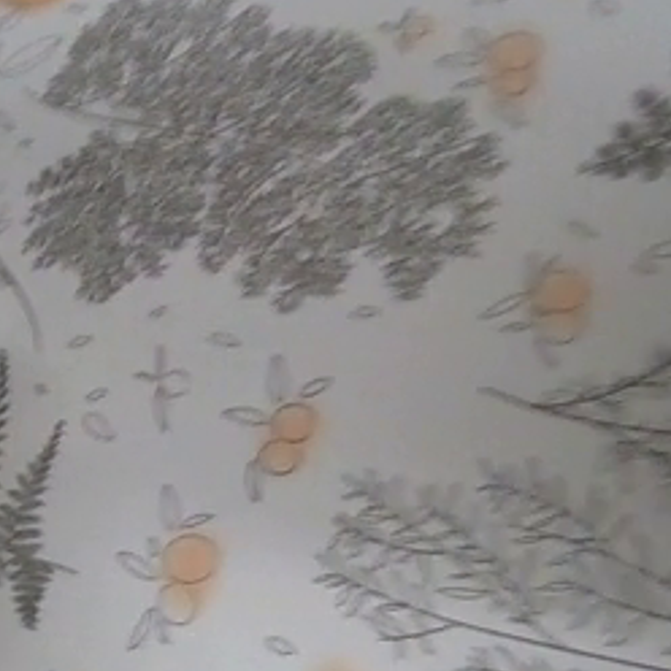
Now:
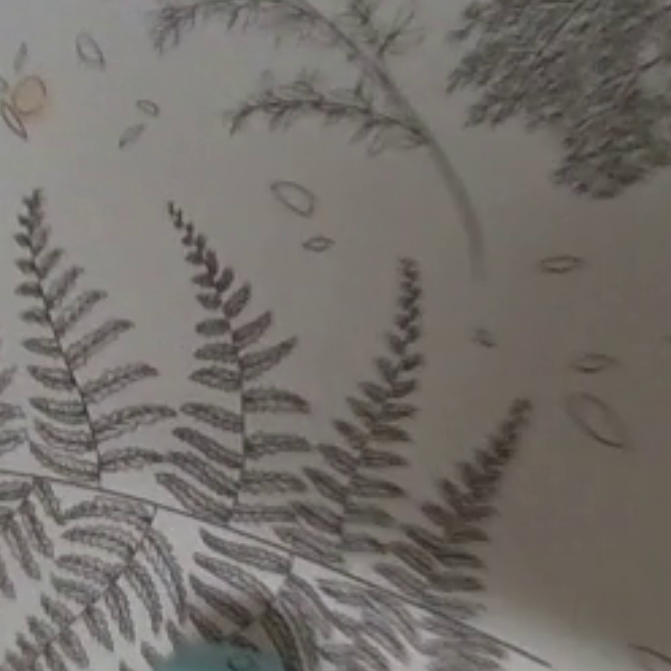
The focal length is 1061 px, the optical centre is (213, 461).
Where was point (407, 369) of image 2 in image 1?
[0, 413]
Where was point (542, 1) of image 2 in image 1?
[71, 198]
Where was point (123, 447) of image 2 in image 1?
out of view
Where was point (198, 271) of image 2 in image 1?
out of view
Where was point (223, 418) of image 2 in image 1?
out of view
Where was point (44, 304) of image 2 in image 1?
out of view
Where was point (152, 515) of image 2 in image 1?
out of view
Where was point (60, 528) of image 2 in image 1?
out of view
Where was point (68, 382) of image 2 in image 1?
out of view
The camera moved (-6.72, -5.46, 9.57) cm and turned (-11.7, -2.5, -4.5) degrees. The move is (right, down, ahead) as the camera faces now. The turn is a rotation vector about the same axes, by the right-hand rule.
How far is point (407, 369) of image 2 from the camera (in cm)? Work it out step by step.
Same point in image 1: (0, 413)
Lens distortion: small
With the camera's turn undone = (0, 413) rotated by (11.7, 2.5, 4.5) degrees = (55, 177)
Disparity in x = 55 − 407 = -352 px
Pixels from centre = 55 − 213 = -158 px
Depth = (focal length × move right − pixels from centre × move ahead) ÷ disparity = (1061 × (-6.72) − (-158) × 9.57) ÷ (-352) = (-7129.92 − (-1512.06)) ÷ (-352) = -5617.86 ÷ (-352) = 16.0 cm
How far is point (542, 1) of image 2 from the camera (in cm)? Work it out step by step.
Same point in image 1: (71, 198)
Lens distortion: small
With the camera's turn undone = (71, 198) rotated by (11.7, 2.5, 4.5) degrees = (140, -55)
Disparity in x = 140 − 542 = -402 px
Pixels from centre = 140 − 213 = -73 px
Depth = (focal length × move right − pixels from centre × move ahead) ÷ disparity = (1061 × (-6.72) − (-73) × 9.57) ÷ (-402) = (-7129.92 − (-698.61)) ÷ (-402) = -6431.31 ÷ (-402) = 16.0 cm
